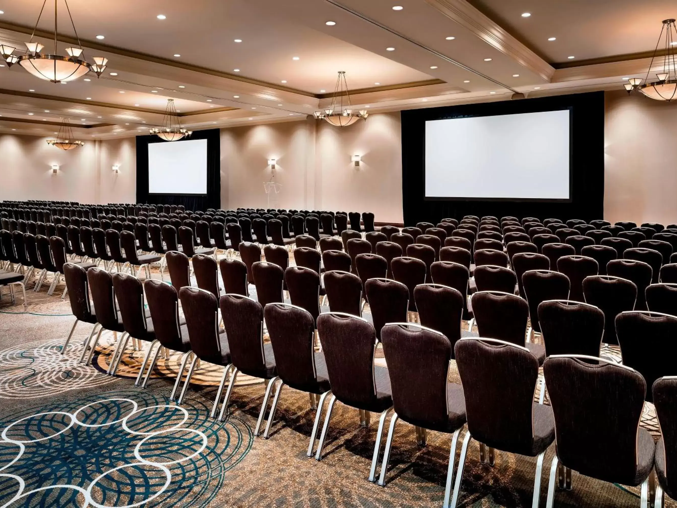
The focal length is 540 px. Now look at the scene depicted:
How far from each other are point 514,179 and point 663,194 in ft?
12.3

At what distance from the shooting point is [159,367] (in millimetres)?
4752

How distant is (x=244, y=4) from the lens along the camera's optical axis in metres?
8.91

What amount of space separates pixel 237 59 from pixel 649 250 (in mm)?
10205

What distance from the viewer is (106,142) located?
1085 inches

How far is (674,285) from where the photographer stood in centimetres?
403

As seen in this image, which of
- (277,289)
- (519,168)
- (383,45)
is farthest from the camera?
(519,168)

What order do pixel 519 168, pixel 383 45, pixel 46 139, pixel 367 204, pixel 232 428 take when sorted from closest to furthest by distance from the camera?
pixel 232 428, pixel 383 45, pixel 519 168, pixel 367 204, pixel 46 139

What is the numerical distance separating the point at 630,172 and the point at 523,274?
458 inches

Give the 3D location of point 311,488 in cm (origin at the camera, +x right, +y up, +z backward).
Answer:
(-14, -124, -283)

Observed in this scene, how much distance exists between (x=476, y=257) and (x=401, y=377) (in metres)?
3.76

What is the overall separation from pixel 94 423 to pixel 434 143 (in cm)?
1476

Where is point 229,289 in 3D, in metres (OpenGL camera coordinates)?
(-1.16, -0.38, -5.73)

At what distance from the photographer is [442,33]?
9169 millimetres

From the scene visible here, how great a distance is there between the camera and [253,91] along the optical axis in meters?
15.6

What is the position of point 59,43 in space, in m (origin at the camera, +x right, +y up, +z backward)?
(-5.54, 4.18, -10.67)

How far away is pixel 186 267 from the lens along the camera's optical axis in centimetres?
576

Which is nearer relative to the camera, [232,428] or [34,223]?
[232,428]

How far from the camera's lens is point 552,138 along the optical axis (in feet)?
48.3

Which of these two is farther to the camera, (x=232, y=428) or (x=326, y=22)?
(x=326, y=22)

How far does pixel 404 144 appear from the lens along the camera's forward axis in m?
17.4

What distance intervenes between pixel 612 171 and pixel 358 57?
7644mm

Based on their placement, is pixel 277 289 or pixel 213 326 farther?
pixel 277 289
